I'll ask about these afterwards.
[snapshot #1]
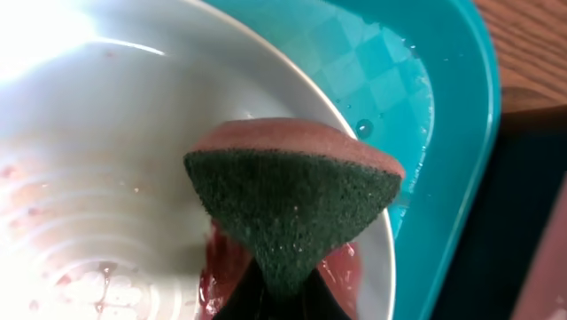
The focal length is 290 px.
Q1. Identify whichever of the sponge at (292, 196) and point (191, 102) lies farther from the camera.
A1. Point (191, 102).

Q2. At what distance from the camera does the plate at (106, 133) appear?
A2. 8.3 cm.

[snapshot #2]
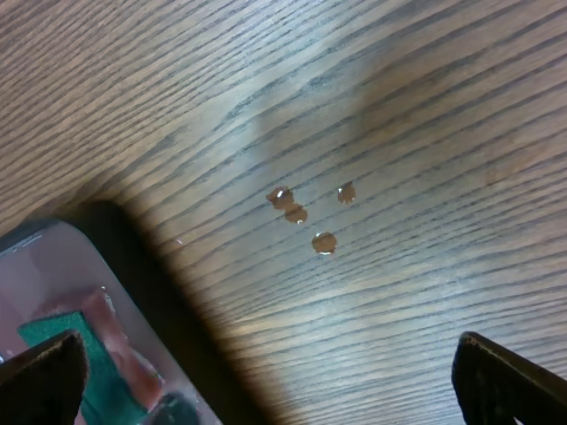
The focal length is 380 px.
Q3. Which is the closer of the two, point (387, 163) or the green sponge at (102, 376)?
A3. Point (387, 163).

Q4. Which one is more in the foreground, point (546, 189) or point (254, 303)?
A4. Point (546, 189).

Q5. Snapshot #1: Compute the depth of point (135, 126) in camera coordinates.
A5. 8.5 cm.

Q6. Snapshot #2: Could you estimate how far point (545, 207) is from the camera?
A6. 18.8 cm.

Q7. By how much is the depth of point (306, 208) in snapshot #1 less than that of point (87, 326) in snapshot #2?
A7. 16.5 cm.

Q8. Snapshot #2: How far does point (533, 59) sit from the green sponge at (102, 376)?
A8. 29.2 cm.

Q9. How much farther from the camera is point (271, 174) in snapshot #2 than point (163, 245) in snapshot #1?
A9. 10.8 cm.

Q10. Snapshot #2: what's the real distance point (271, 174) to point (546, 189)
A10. 13.2 cm.

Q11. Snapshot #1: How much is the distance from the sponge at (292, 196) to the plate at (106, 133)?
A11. 5.9 cm.

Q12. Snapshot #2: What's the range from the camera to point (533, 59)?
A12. 16.5 cm.

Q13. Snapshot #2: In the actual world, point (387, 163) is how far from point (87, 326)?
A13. 20.0 cm.

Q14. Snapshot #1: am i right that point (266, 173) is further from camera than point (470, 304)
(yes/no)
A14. No.

